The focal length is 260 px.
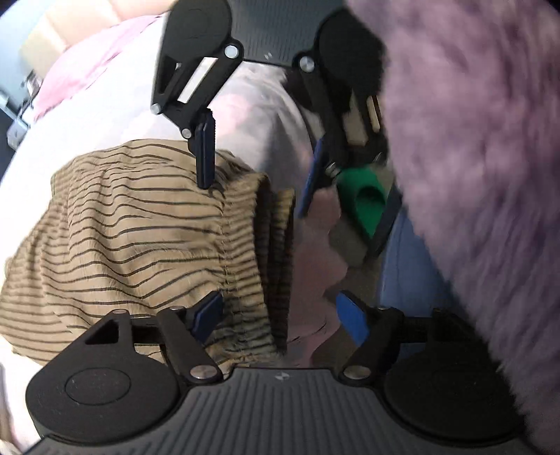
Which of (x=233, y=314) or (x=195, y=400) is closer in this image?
(x=195, y=400)

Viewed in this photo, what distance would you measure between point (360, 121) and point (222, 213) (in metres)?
0.09

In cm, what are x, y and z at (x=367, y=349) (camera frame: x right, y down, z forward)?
(2.5, 3.4, 7.0)

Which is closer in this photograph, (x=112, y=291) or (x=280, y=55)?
(x=280, y=55)

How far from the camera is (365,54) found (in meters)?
0.08

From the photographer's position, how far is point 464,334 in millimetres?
70

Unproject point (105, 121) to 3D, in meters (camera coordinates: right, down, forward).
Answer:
(-0.338, -0.214, 0.382)

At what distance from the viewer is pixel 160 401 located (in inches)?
1.78

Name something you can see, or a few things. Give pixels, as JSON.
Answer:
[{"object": "pink cloth", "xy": [87, 63]}, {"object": "fuzzy purple sleeve", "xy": [472, 139]}]

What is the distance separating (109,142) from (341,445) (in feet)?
1.50

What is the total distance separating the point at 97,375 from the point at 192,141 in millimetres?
119

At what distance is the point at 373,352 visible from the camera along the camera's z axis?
0.07 metres

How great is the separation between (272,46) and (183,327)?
0.378 feet

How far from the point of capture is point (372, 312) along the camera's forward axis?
9.7cm

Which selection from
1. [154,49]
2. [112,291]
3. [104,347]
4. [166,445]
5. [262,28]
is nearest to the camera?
[166,445]

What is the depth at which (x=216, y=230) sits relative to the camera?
0.489 ft

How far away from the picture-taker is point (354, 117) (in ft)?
0.34

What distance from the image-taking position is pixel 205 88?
0.358ft
